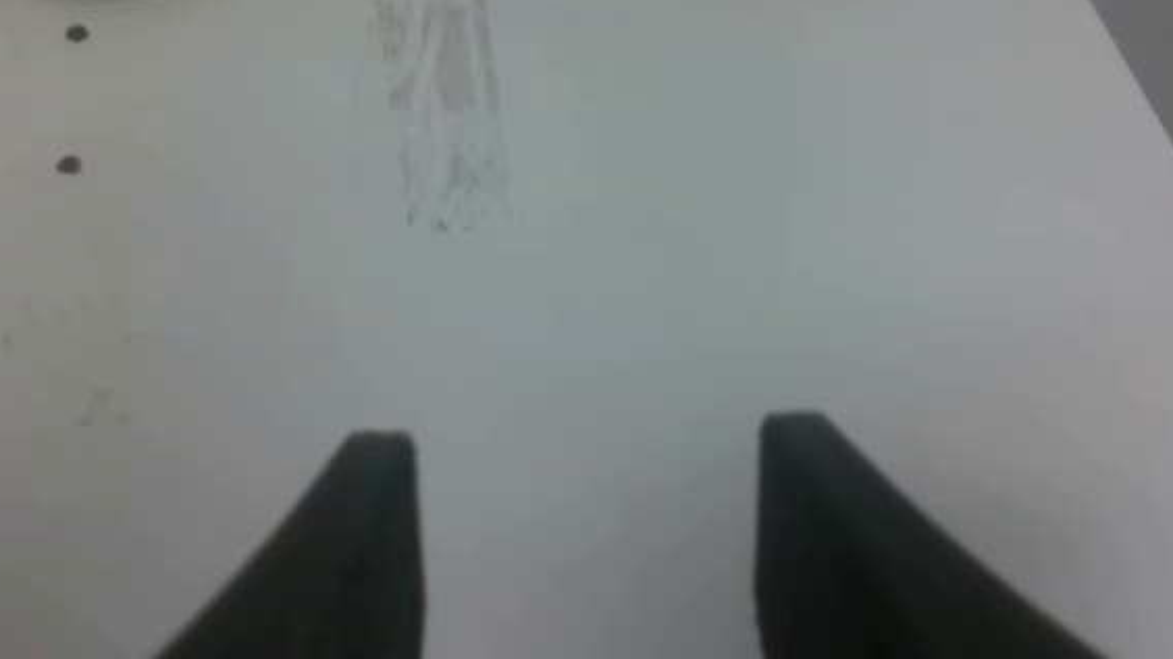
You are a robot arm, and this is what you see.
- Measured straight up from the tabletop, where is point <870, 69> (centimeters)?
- 0.0 centimetres
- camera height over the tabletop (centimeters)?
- 34.7 centimetres
